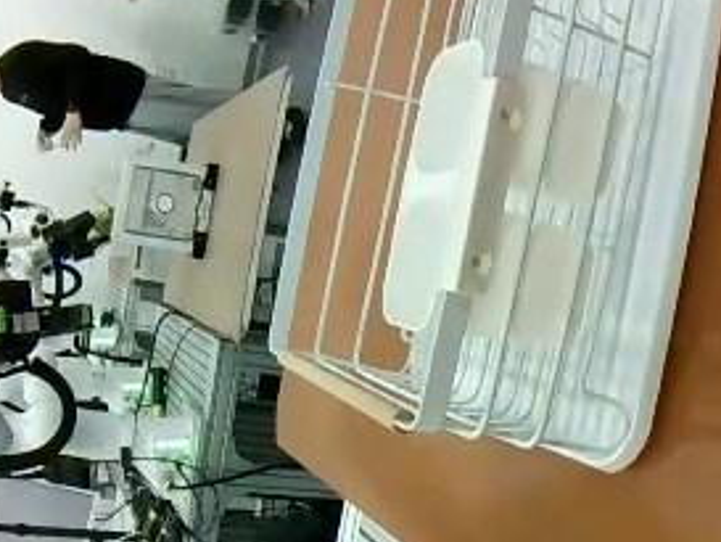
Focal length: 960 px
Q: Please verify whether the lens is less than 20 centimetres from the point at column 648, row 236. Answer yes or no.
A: No
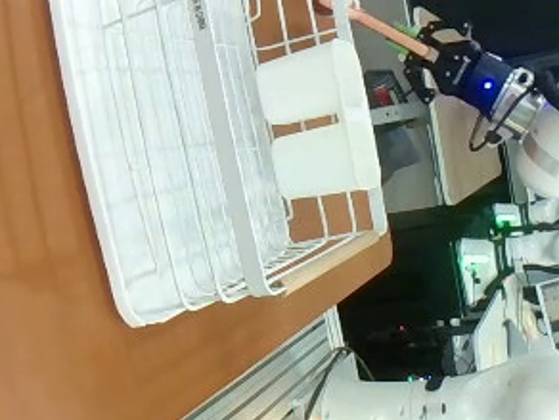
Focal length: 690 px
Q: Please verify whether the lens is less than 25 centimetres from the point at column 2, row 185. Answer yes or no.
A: No
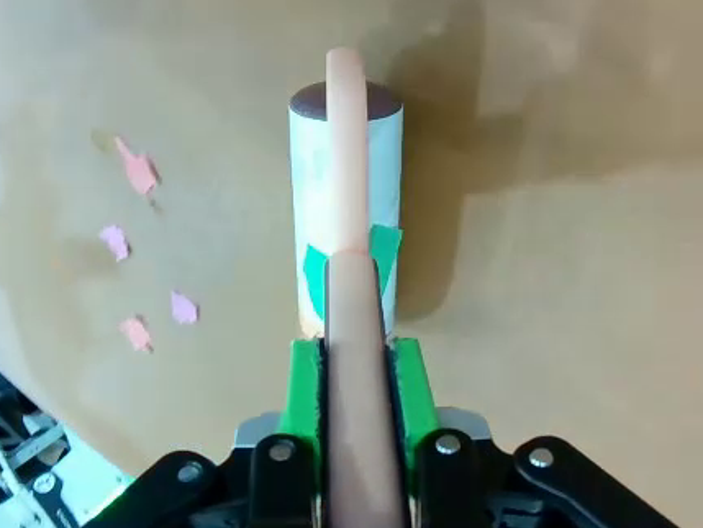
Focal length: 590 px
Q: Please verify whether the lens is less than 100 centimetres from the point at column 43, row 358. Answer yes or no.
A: Yes
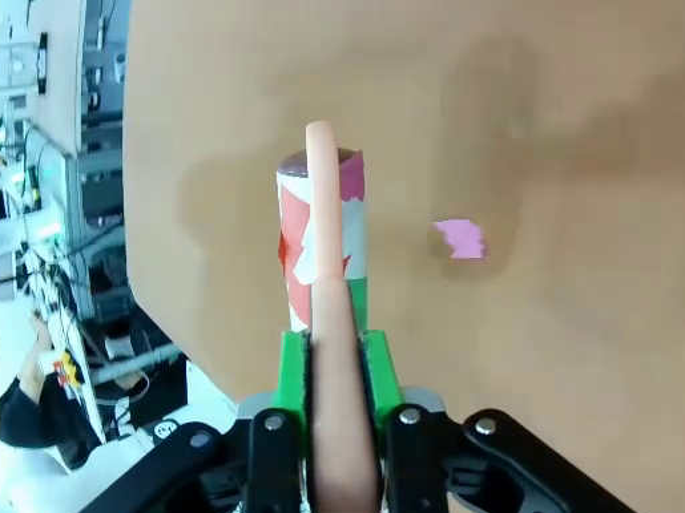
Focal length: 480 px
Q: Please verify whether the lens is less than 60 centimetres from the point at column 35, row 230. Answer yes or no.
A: No
